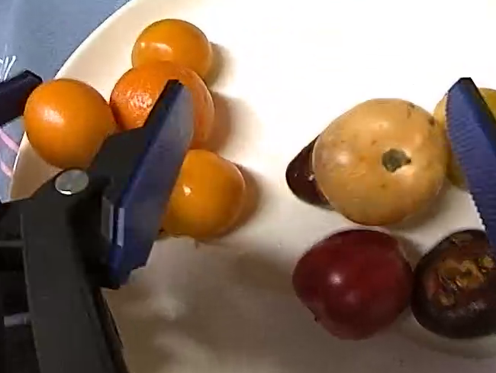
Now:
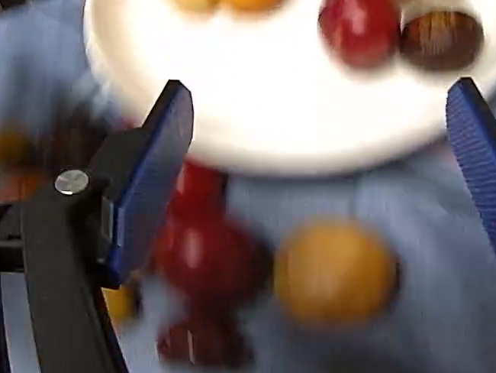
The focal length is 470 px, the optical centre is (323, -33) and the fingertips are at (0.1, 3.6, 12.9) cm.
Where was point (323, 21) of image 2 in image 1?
[301, 286]
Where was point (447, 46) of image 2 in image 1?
[478, 310]
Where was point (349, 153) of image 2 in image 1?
out of view
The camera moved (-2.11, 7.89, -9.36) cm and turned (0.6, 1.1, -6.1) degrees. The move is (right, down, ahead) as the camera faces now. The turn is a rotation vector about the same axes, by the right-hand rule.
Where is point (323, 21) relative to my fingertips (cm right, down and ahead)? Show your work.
In image 1: (301, 286)
Lens distortion: too large to triangulate
Depth by eye ~ 22.0 cm
Right of the camera = (x - centre x) * depth / focal length = (323 - 323) * 22.0 / 470 = 0.0 cm
Down from the camera = (y - centre y) * depth / focal length = (21 - (-33)) * 22.0 / 470 = 2.5 cm
From the fingertips = (right, down, depth) - fingertips = (0.0, 2.5, 22.0) - (0.1, 3.6, 12.9) = (-0.1, -1.1, 9.1) cm
Between the fingers? no
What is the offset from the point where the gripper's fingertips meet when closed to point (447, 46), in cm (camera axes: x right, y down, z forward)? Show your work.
In image 1: (478, 310)
Lens distortion: too large to triangulate
Depth by eye ~ 20.7 cm
Right of the camera ~ 5.7 cm
Down from the camera ~ 3.6 cm
From the fingertips = (right, down, depth) - fingertips = (5.7, 3.6, 20.7) - (0.1, 3.6, 12.9) = (5.6, 0.0, 7.8) cm
Between the fingers? no
